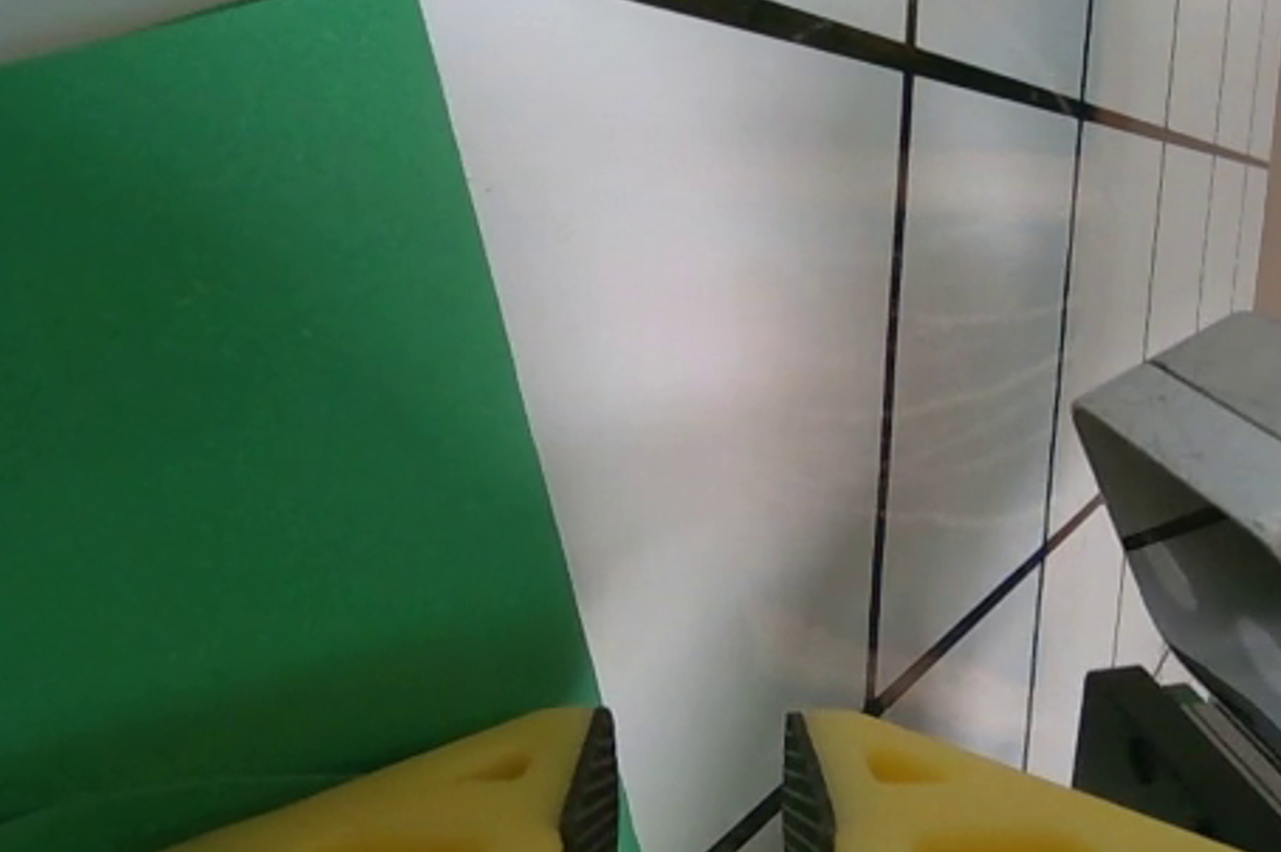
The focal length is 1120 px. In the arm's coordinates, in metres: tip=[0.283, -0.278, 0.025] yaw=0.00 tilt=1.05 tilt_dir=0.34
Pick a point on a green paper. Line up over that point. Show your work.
Green paper: at (165, 481)
Where the gripper would land: (554, 712)
Offset right in the image ≈ -0.036 m
Offset up in the image ≈ 0.031 m
Image right, in the arm's axes = (cos(yaw), sin(yaw)) = (cos(0.00), sin(0.00)) = (1.000, 0.000)
Image up, in the arm's axes = (-sin(yaw), cos(yaw)) = (0.000, 1.000)
Move = offset right · image right + offset up · image up = -0.036 · (1.000, 0.000) + 0.031 · (0.000, 1.000) = (-0.036, 0.031) m
Target = tip + move = (0.283, -0.278) + (-0.036, 0.031) = (0.247, -0.247) m
Distance to move = √((-0.036)² + 0.031²) = 0.048 m
Already lined up (within 0.02 m)? 0.048 ≥ 0.02, so no
